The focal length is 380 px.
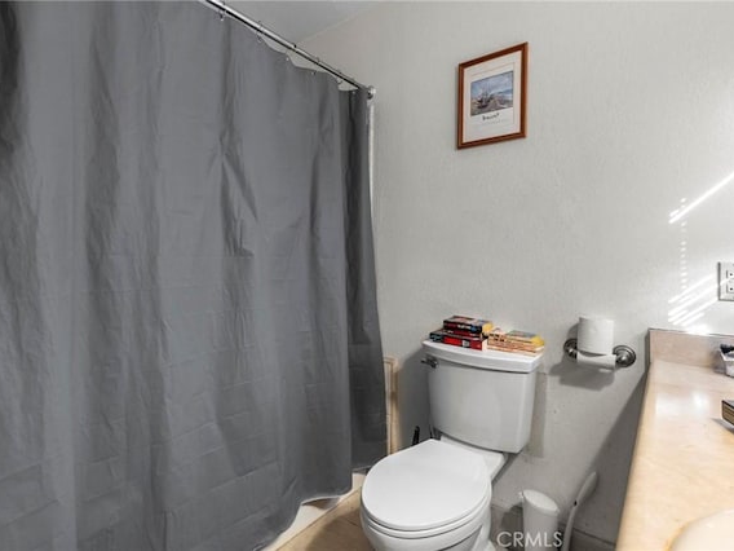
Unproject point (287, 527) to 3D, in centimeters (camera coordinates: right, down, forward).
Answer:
(-28, 89, 136)

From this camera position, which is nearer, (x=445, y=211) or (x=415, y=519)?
(x=415, y=519)

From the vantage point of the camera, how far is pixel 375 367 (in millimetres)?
1706

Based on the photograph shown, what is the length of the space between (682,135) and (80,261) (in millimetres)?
1735

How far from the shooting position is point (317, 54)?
2074 millimetres

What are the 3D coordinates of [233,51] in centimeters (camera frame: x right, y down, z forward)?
(-42, -71, 123)

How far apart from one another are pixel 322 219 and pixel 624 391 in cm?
123

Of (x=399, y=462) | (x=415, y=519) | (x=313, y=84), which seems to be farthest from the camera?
(x=313, y=84)

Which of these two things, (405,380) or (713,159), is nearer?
(713,159)

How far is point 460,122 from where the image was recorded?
5.19 ft

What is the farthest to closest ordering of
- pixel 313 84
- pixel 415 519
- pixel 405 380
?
pixel 405 380 > pixel 313 84 > pixel 415 519

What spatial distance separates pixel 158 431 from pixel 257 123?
38.8 inches

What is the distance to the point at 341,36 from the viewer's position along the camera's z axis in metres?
1.96

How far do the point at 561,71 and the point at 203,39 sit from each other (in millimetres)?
1212

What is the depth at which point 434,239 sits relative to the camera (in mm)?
1676

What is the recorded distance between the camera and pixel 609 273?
1276mm

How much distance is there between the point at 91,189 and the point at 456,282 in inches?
50.0

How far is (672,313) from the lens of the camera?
1.17 metres

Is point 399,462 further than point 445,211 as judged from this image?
No

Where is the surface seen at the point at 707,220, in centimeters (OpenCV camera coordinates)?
(103, -17, 112)

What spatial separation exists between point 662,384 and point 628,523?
0.69 metres

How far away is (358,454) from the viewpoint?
67.5 inches

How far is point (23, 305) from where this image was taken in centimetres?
84
